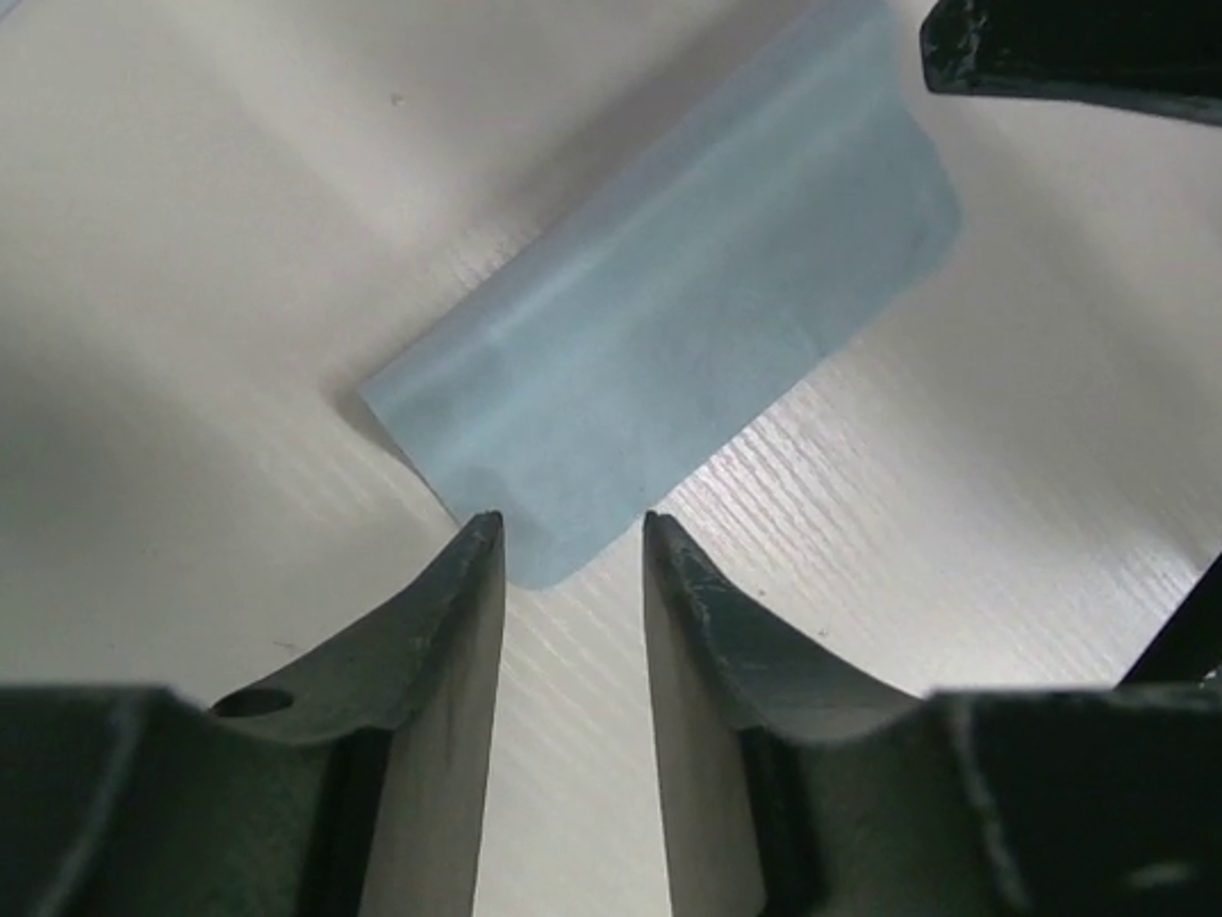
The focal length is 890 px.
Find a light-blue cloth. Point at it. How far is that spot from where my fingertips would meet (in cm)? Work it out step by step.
Where the fingertips would meet: pixel (572, 538), depth ~ 14.9 cm
Light-blue cloth: pixel (592, 374), depth ~ 19.1 cm
Ahead = object depth - fingertip depth = 19.1 - 14.9 = 4.2 cm
Right of the fingertips ~ 0.4 cm
Down from the fingertips ~ -3.0 cm
Distance = sqrt(ahead**2 + right**2 + down**2) = sqrt(4.2**2 + 0.4**2 + (-3.0)**2) = 5.2 cm
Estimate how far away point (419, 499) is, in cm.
18.3
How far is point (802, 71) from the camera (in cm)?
20.1
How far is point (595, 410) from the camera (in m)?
0.191
